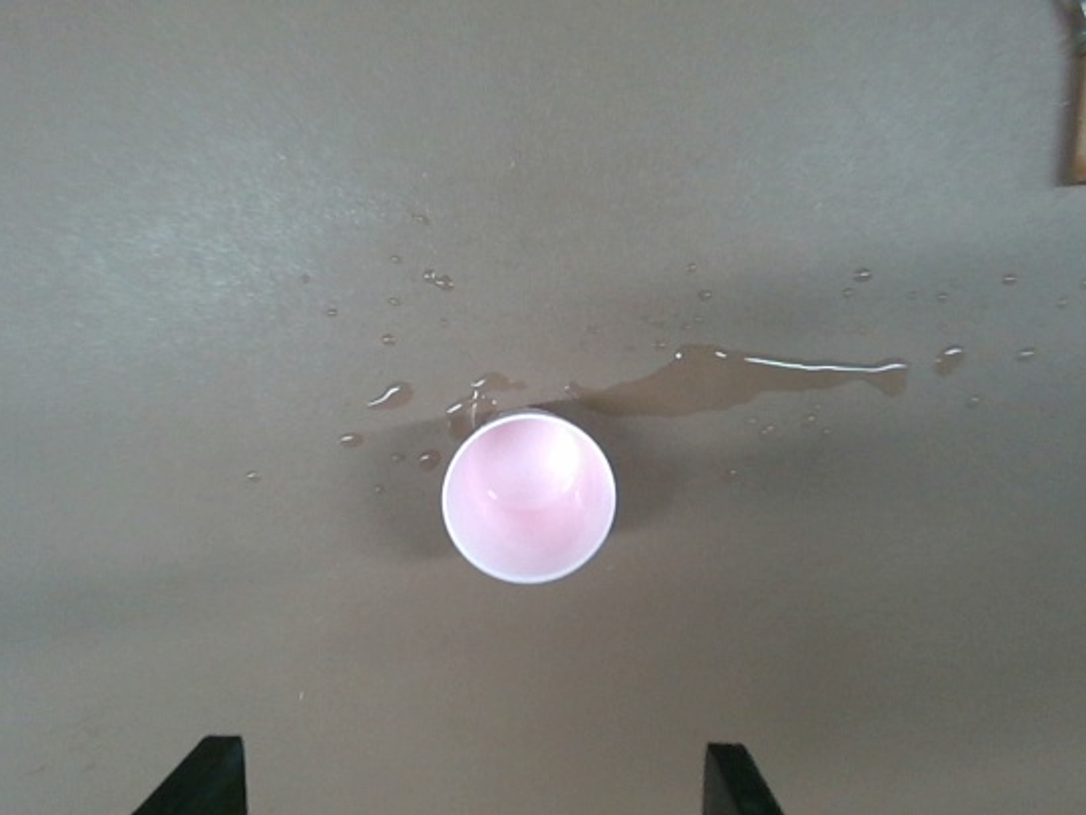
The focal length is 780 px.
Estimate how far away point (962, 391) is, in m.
0.424
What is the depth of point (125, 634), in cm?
44.4
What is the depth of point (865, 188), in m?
0.394
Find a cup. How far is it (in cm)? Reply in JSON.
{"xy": [529, 487], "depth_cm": 41.9}
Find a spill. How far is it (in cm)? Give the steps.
Position in the image: (708, 377)
Edge pixels: (568, 391), (898, 360)
Apparent span = √((898 - 568)² + (391 - 360)²) = 331 px
Physical span ≈ 17.9 cm
Depth = focal length × physical span / apparent span = 780 × 17.9 / 331 = 42.2 cm
